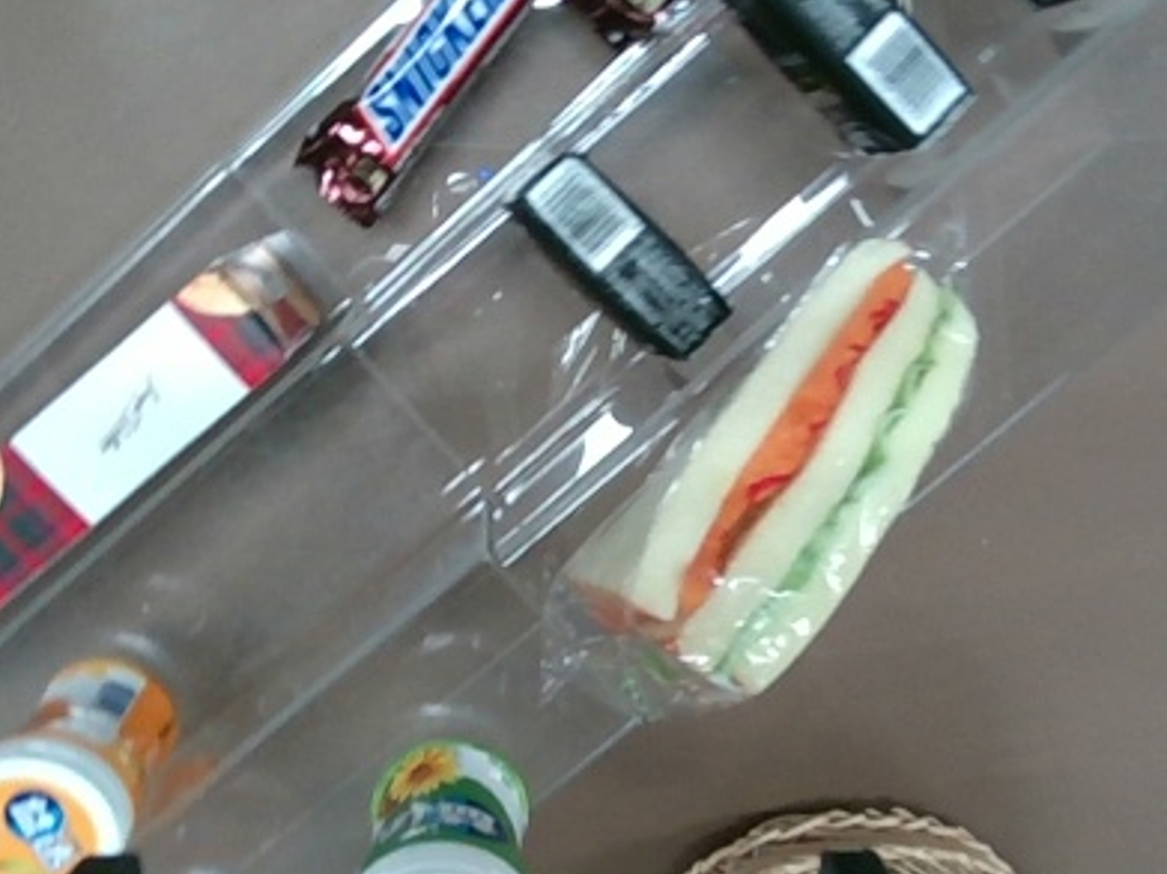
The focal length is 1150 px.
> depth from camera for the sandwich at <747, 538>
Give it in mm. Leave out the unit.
277
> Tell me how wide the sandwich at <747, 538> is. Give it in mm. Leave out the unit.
51
